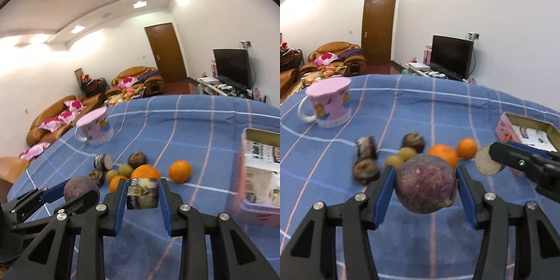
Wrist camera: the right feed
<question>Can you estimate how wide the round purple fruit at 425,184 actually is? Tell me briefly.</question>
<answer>I'd say 4.6 cm.</answer>
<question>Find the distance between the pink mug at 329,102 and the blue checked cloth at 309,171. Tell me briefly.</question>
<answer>That's roughly 13.1 cm.</answer>
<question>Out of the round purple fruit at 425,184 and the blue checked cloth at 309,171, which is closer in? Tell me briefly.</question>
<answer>Going with the round purple fruit.</answer>
